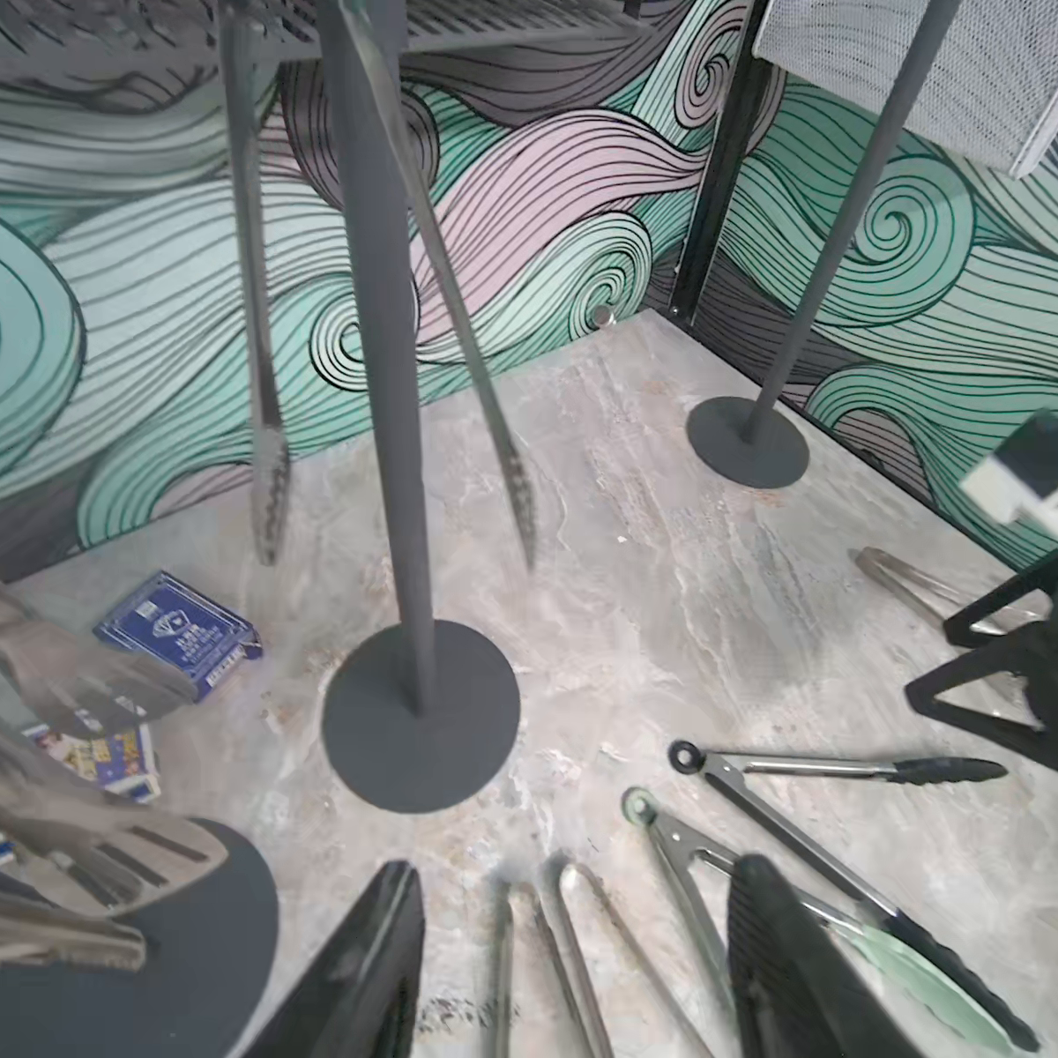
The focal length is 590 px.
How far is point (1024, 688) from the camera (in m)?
0.292
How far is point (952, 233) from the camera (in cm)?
60.2
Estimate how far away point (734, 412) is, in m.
0.704
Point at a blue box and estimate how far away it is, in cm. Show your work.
Pixel: (169, 622)
Edge pixels: (125, 599), (235, 668)
Span in the image = √((235 - 125)² + (668 - 599)²) = 130 px
Actual span ≈ 9.8 cm
Distance = focal length · actual span / span in the image = 590 · 9.8 / 130 = 44.5 cm
